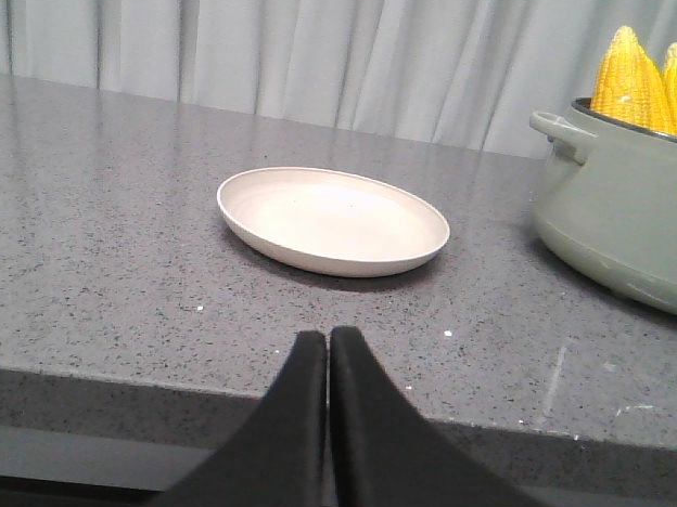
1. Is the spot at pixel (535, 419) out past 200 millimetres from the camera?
Yes
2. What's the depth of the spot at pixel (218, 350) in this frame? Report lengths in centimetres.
The spot at pixel (218, 350) sits about 30.2 centimetres away.
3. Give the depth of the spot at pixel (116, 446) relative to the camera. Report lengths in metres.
I'd say 0.293 metres.
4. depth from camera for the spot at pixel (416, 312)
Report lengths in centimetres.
Maybe 37.4 centimetres.
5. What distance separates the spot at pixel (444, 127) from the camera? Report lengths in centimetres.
I'd estimate 85.8 centimetres.
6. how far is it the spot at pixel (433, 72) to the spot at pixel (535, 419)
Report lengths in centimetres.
My estimate is 65.4 centimetres.
